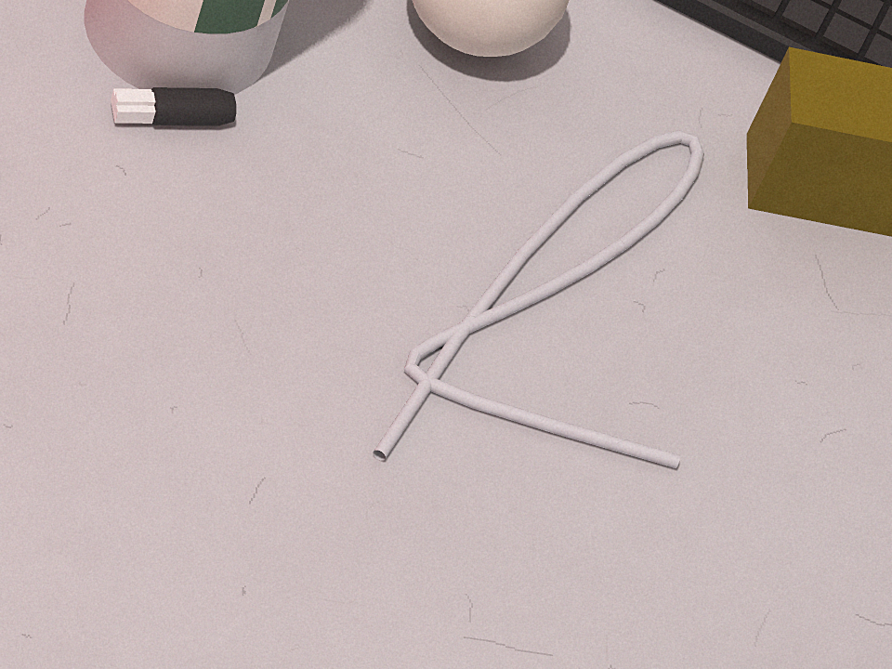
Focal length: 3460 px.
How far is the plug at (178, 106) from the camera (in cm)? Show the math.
Real span ≈ 4.8 cm
Edge pixels: (111, 105), (236, 107)
Span in pixels = √((236 - 111)² + (107 - 105)²) = 125 px
Depth = focal length × real span / span in pixels = 3460 × 4.8 / 125 = 132.9 cm
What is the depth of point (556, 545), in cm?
126.0
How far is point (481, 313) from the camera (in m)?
1.312
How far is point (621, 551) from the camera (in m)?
1.266
